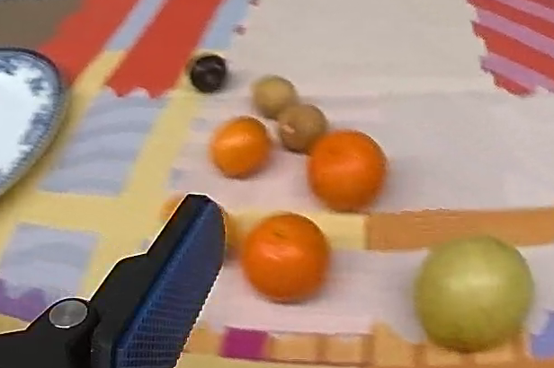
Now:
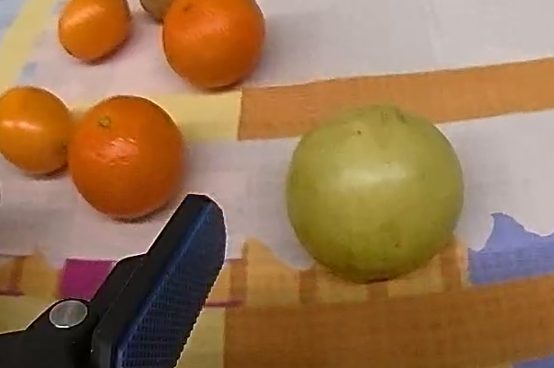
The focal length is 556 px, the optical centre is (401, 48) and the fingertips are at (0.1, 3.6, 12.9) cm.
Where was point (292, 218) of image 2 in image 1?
[417, 307]
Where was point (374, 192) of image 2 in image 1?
[479, 292]
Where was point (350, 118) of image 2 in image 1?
[465, 244]
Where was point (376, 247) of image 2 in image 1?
[476, 328]
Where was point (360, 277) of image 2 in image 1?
[458, 349]
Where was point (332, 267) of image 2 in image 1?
[441, 341]
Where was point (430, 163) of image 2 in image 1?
[515, 274]
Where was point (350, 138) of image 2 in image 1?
[466, 257]
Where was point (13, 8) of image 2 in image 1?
[150, 116]
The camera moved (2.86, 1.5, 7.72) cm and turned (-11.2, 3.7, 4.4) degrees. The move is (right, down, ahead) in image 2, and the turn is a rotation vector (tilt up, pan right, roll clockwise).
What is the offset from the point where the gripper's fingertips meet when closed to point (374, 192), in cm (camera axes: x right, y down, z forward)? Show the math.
In image 1: (479, 292)
Lens distortion: too large to triangulate
Depth ≈ 13.1 cm
Right of the camera = (x - centre x) * depth / focal length = (374 - 401) * 13.1 / 556 = -0.6 cm
Down from the camera = (y - centre y) * depth / focal length = (192 - 48) * 13.1 / 556 = 3.4 cm
Offset = (right, down, depth) - fingertips = (-0.6, 3.4, 13.1) - (0.1, 3.6, 12.9) = (-0.7, -0.2, 0.2) cm
Is that point where the fingertips would close? yes
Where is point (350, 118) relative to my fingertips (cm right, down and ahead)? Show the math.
In image 1: (465, 244)
Lens distortion: small
Without the rotation = (465, 244) rotated by (11.2, -3.7, -4.4) degrees = (437, 124)
Shift in x = 437 - 350 = 87 px
Pixels from centre = 437 - 401 = 36 px
Depth = (focal length * move right - pixels from centre * move ahead) / shift = (556 * 2.86 - 36 * 7.72) / 87 = (1590.16 - 277.92) / 87 = 1312.24 / 87 = 15.1 cm
Right of the camera = (x - centre x) * depth / focal length = (350 - 401) * 15.1 / 556 = -1.4 cm
Down from the camera = (y - centre y) * depth / focal length = (118 - 48) * 15.1 / 556 = 1.9 cm
Offset = (right, down, depth) - fingertips = (-1.4, 1.9, 15.1) - (0.1, 3.6, 12.9) = (-1.5, -1.7, 2.2) cm
Is that point where the fingertips would close? no
